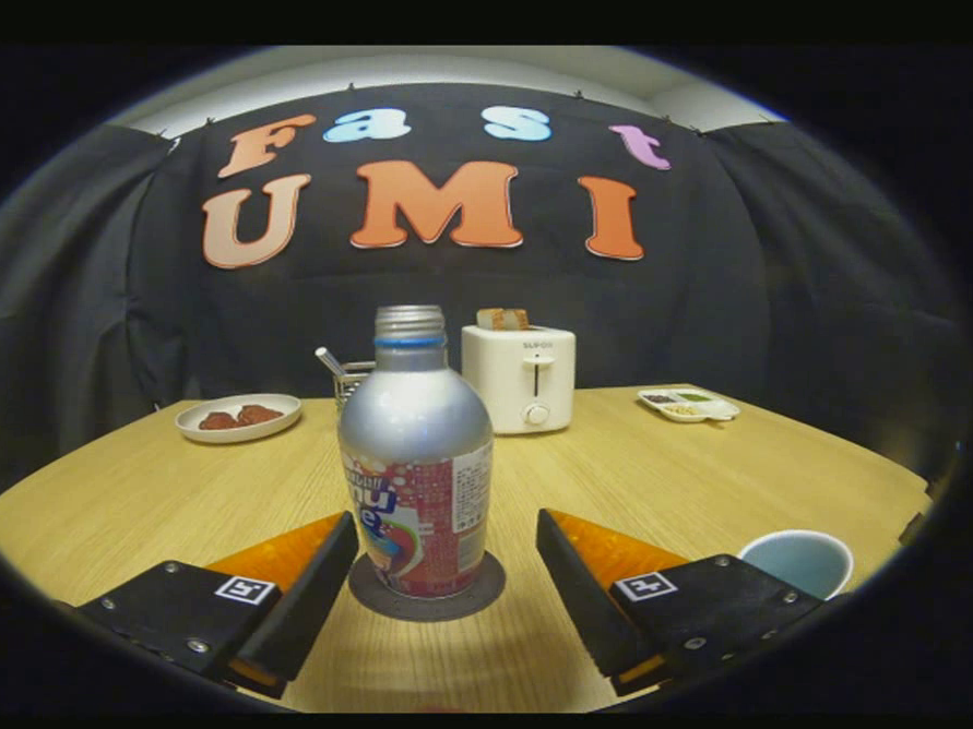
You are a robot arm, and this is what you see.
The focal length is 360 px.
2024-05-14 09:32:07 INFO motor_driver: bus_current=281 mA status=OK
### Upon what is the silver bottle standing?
A round, dark coaster.

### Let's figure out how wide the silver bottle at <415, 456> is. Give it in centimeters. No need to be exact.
7 cm

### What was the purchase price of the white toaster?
The purchase price of the toaster cannot be determined from the photo.

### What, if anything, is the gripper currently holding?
The gripper is not holding anything, as its jaws are open.

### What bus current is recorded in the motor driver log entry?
281 mA

